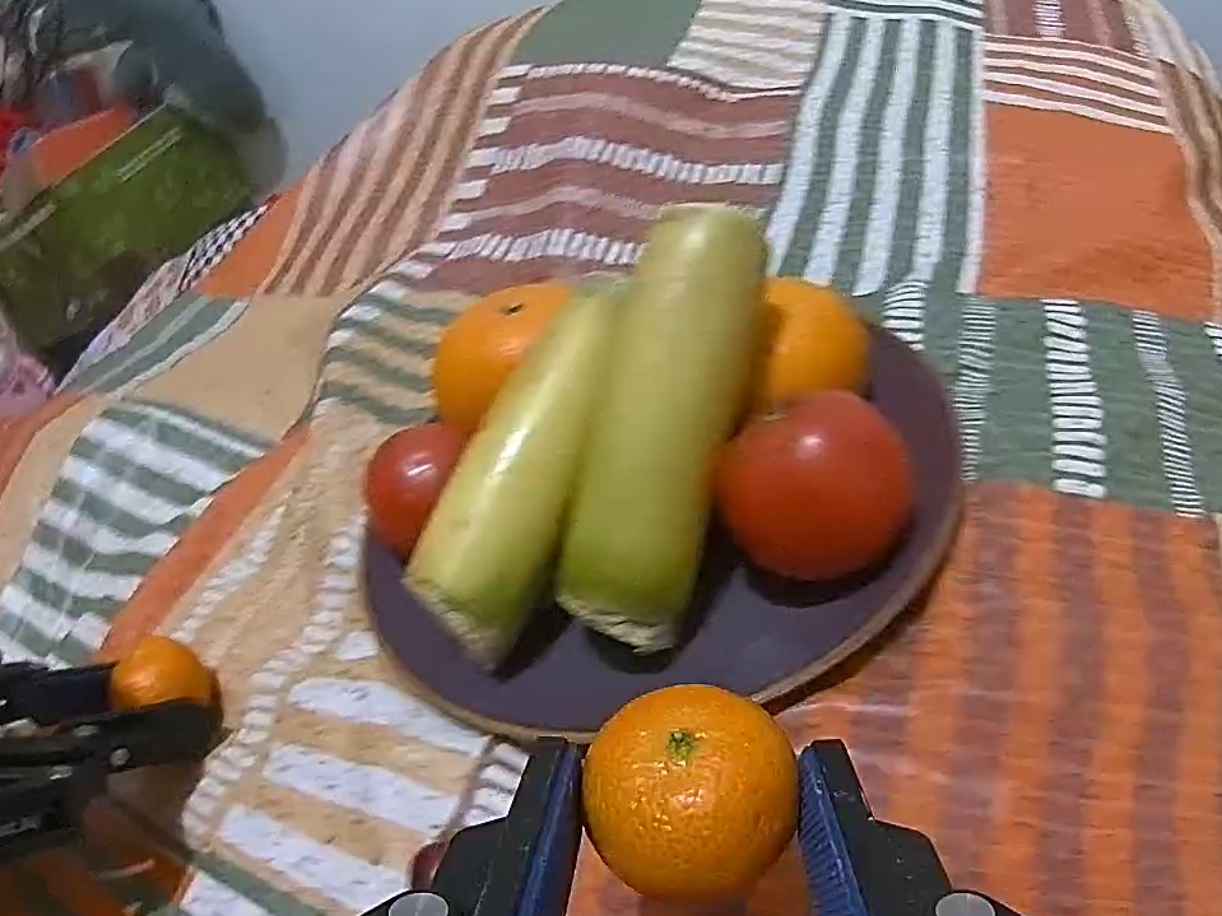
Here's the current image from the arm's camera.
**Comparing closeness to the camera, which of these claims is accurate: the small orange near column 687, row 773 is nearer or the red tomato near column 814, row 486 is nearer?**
The small orange is nearer.

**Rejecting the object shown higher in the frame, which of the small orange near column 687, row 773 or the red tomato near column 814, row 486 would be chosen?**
The small orange.

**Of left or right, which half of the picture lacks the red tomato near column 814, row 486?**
Left.

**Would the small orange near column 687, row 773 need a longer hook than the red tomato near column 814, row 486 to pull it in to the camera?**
No.

